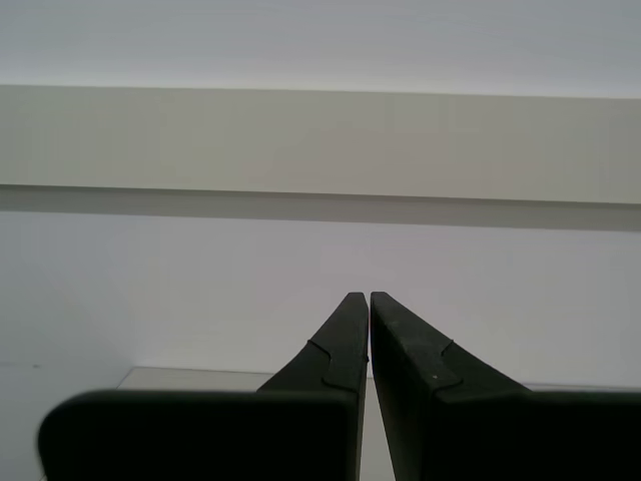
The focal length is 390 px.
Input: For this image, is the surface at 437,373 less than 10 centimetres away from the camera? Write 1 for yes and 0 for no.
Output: 1
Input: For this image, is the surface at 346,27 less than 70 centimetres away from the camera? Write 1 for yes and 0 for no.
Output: 1
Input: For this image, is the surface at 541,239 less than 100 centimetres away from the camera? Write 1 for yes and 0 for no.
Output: 1
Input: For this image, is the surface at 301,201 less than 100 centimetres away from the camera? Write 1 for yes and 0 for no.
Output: 1
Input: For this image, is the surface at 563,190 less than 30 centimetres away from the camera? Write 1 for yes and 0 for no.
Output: 0
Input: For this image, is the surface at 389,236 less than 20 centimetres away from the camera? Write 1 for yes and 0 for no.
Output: 0
